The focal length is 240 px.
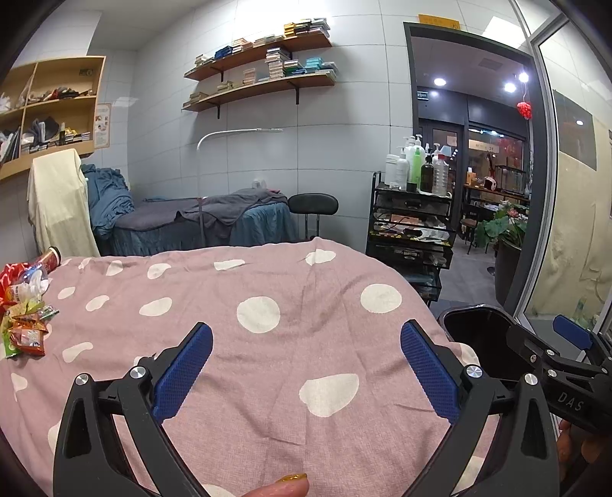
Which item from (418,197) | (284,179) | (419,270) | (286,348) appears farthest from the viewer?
(284,179)

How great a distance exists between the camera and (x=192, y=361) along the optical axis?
0.085 m

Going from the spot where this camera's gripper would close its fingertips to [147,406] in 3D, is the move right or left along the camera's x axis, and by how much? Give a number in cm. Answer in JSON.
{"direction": "left", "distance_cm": 4.8}

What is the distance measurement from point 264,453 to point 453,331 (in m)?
0.444

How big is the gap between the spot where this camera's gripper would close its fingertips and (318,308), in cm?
23.5

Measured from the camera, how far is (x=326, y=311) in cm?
35.4

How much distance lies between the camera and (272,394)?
0.674 ft

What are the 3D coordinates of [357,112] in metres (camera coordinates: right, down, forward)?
(0.300, -0.865, 1.199)

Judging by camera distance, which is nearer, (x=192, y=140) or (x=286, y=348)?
(x=286, y=348)

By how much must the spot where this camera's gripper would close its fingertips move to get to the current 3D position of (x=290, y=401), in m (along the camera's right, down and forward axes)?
(-0.016, 0.105, 0.065)

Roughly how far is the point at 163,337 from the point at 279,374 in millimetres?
173

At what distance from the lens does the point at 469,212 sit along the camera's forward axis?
10.446 ft

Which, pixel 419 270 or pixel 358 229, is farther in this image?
pixel 358 229

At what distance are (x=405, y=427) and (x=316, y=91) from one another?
5.278ft

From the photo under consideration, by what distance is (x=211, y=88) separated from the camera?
1.439m

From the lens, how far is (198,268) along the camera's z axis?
473 millimetres

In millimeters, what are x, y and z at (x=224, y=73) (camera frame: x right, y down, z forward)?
(-654, -1449, 1355)

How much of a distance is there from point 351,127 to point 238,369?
1.396 meters

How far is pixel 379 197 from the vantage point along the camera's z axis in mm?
901

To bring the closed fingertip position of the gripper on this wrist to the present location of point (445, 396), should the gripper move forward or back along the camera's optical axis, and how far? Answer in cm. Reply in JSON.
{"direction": "back", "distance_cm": 6.8}

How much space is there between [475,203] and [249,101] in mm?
3867

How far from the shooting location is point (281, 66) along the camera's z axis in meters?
1.080

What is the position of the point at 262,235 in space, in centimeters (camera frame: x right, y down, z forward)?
(-21.8, -10.2, 113.2)

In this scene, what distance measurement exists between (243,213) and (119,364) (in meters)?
0.891

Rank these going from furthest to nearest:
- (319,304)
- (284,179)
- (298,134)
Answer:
1. (284,179)
2. (298,134)
3. (319,304)

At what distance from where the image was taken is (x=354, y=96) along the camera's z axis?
1.164 meters

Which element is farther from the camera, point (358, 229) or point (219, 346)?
point (358, 229)
